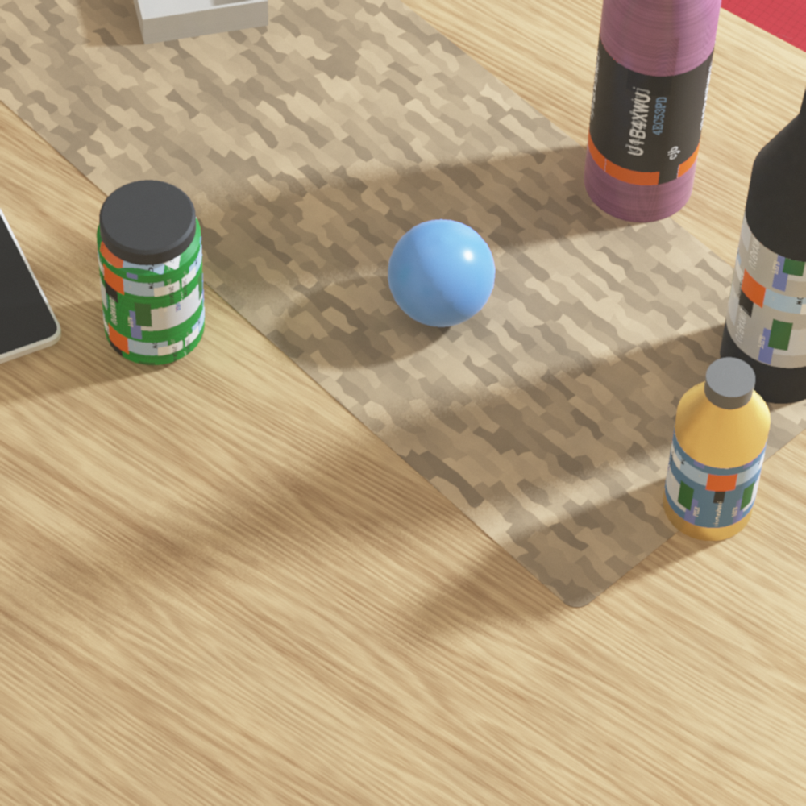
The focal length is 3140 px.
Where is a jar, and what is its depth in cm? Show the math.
Location: (151, 272)
Endpoints: (100, 274), (201, 270)
Size in pixels = sqrt((201 - 100)^2 + (274 - 270)^2) = 101 px
Physical size: about 6.5 cm
Distance from the camera = focal length * physical size / size in pixels = 3140 * 6.5 / 101 = 202.1 cm
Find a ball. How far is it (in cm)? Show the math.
Location: (441, 273)
Endpoints: (388, 273), (494, 273)
Size in pixels = 494 - 388 = 106 px
Physical size: about 7.0 cm
Distance from the camera = focal length * physical size / size in pixels = 3140 * 7.0 / 106 = 207.4 cm
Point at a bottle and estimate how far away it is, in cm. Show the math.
Location: (716, 453)
Endpoints: (672, 441), (762, 457)
Size in pixels = sqrt((762 - 672)^2 + (457 - 441)^2) = 91 px
Physical size: about 5.7 cm
Distance from the camera = focal length * physical size / size in pixels = 3140 * 5.7 / 91 = 196.7 cm
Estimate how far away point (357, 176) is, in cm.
217.5
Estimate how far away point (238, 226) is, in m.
2.146
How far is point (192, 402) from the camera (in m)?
2.060
